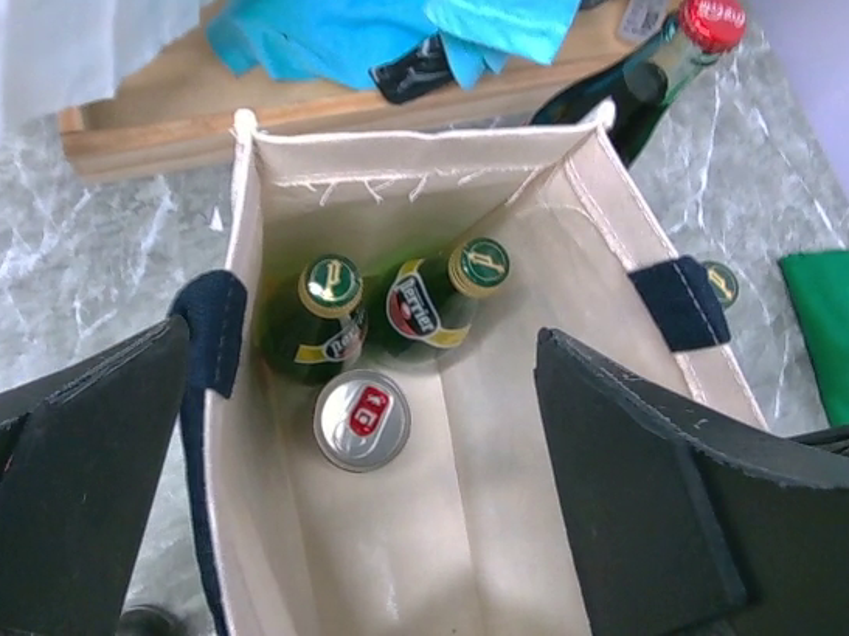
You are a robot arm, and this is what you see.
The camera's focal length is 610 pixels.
### Would the gripper still be short of the Perrier bottle at pixel (422, 306) after advancing 16 cm in the direction it points? Answer yes or no.
No.

### Quick one: is the Perrier bottle at pixel (422, 306) leftward of the tool tip? Answer yes or no.
No.

### i need the depth for the can
[cm] Digits only.
31.2

### Q: lateral offset of the canvas bag at pixel (443, 542) from the end effector's fingertips. [cm]
right by 4.7

